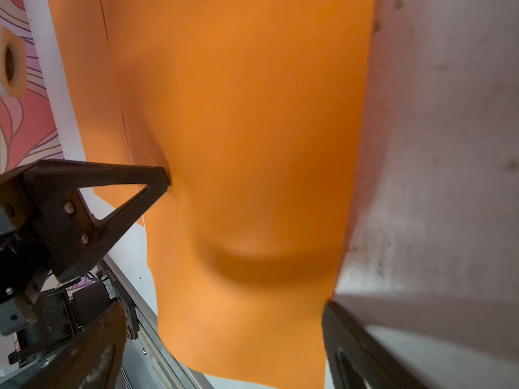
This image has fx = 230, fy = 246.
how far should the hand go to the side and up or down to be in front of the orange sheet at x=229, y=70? 0.0 in to the left, 3.4 in up
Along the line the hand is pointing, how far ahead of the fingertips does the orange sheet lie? About 1.7 in
